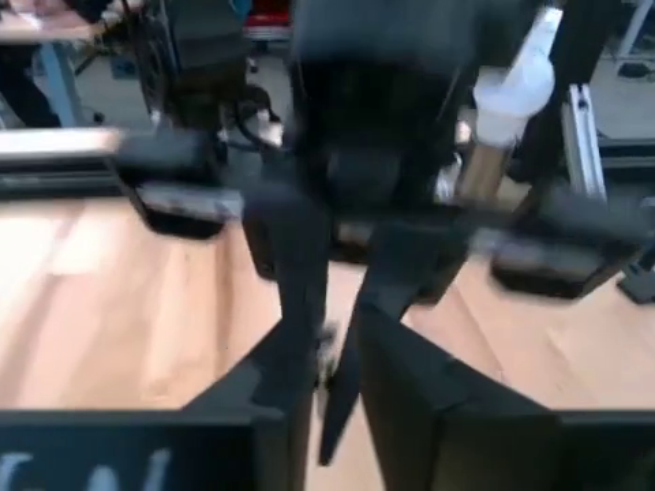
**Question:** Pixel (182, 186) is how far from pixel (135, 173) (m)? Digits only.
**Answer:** 0.018

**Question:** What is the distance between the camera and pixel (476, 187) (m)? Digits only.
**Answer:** 0.408

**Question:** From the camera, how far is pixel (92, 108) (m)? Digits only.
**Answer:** 2.092

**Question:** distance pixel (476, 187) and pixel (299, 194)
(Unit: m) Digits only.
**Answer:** 0.305

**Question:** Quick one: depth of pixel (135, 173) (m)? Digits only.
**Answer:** 0.155

